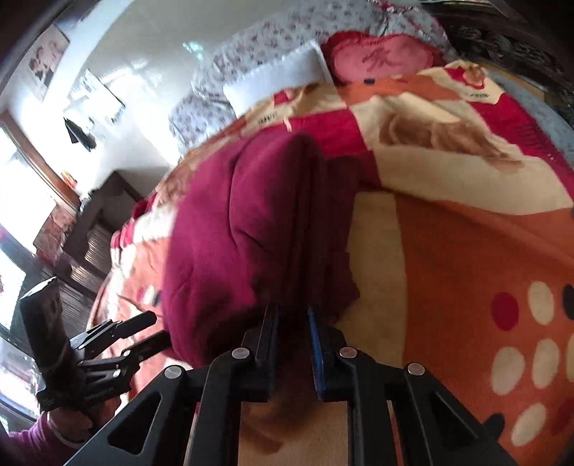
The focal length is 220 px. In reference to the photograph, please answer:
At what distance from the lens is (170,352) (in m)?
0.183

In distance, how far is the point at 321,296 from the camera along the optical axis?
14.9 centimetres

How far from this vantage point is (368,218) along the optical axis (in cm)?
19.4

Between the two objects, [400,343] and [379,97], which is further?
[379,97]

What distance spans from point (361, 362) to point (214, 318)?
4.22 inches

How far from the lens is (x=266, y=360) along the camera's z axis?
0.258ft

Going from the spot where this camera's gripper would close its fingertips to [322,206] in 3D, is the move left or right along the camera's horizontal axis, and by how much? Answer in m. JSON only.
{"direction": "right", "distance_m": 0.024}

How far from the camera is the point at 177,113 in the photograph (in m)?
0.802

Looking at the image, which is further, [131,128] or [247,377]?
[131,128]

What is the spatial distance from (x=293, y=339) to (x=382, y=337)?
0.067m

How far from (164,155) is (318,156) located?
1.619m

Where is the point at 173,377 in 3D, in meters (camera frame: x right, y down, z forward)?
(-0.041, 0.044, 0.063)

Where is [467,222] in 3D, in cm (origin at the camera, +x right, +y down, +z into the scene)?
(16.2, -2.9, 15.0)

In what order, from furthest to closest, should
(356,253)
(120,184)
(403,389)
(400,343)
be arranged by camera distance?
1. (120,184)
2. (356,253)
3. (400,343)
4. (403,389)

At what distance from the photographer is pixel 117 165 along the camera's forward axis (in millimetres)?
1334

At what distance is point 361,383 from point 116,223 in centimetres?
262.6

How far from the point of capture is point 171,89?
914mm

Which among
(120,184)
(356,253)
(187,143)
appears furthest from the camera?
(120,184)

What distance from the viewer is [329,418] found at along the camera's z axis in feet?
0.418

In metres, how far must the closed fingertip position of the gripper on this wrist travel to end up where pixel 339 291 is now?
0.048

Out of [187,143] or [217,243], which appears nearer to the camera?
[217,243]

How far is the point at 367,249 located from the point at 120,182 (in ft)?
6.745

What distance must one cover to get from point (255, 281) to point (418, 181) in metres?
0.177

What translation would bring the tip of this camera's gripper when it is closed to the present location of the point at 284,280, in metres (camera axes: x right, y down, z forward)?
(-0.004, -0.020, 0.014)

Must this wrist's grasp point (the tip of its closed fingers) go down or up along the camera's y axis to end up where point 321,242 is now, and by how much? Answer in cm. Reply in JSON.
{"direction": "up", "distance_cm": 4.5}

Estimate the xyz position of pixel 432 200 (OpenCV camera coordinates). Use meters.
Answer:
(0.133, -0.050, 0.170)

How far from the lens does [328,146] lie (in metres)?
0.314
